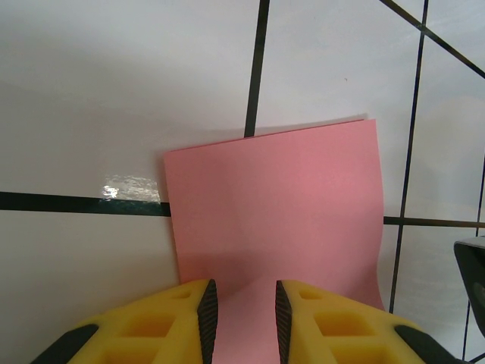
[INFO] end effector to the pink paper seen at (x=271, y=208) axial: 2.2 centimeters.
[INFO] the pink paper seen at (x=271, y=208) side-to-side offset: Right by 0.9 centimeters.
